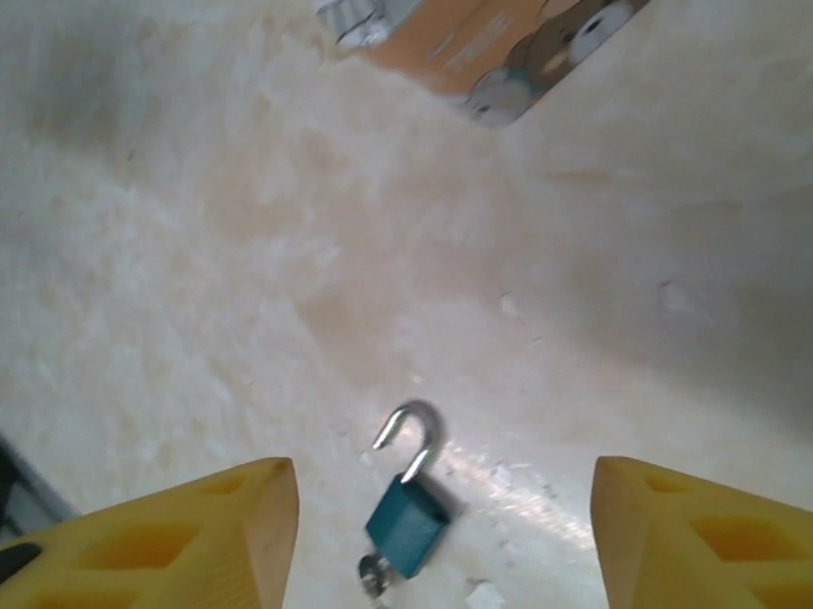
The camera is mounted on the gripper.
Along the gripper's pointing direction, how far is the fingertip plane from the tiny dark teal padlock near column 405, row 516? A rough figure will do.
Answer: That'd be 6 cm.
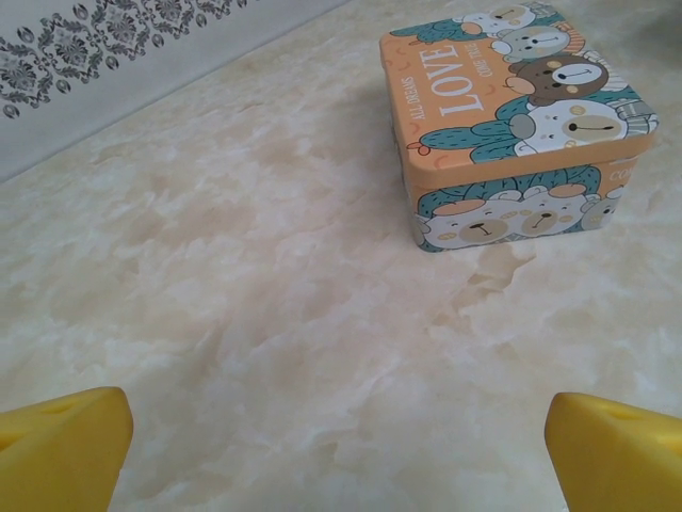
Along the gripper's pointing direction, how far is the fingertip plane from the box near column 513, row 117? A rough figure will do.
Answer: That'd be 18 cm.
